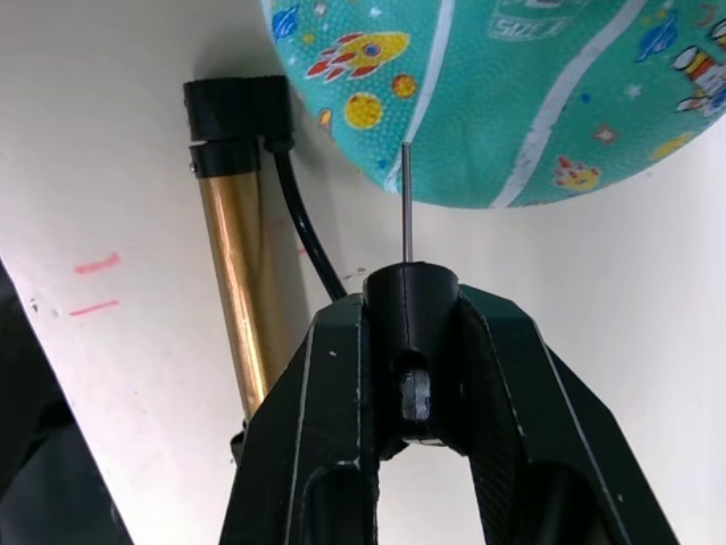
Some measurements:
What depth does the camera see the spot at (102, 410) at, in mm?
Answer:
260 mm
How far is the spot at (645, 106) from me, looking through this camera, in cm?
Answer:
15.0 cm
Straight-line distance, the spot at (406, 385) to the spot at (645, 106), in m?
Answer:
0.121 m
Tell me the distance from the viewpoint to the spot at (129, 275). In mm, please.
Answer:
242 mm
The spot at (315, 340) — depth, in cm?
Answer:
7.8 cm
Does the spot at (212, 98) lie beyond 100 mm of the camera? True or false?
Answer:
true
